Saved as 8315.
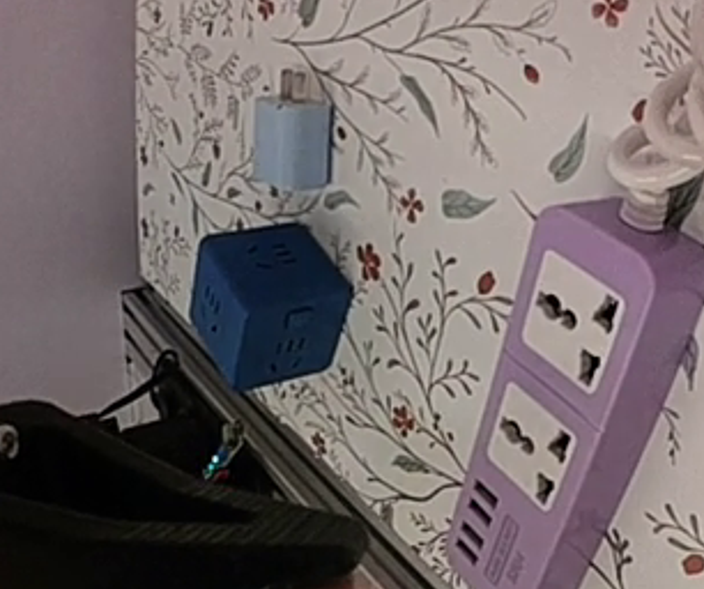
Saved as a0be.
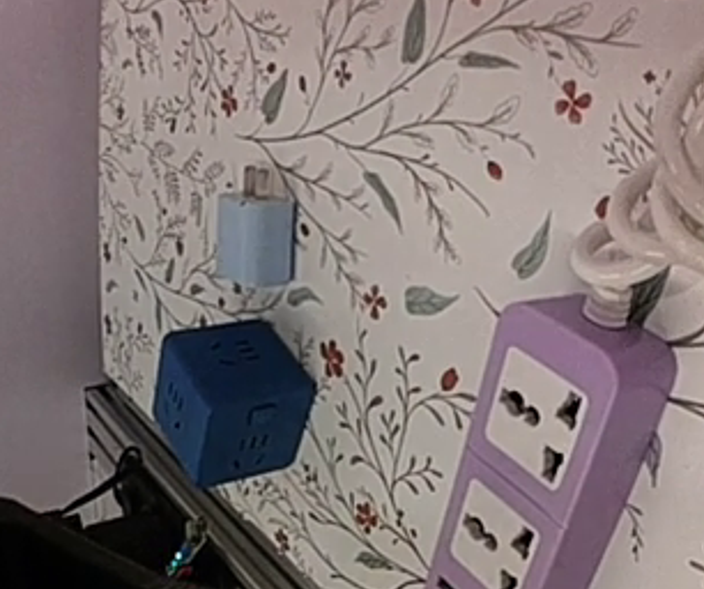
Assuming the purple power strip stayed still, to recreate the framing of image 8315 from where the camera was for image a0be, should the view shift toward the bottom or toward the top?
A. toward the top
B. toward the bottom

B. toward the bottom

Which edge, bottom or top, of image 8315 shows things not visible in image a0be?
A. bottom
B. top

A. bottom

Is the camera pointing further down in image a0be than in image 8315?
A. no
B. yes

A. no

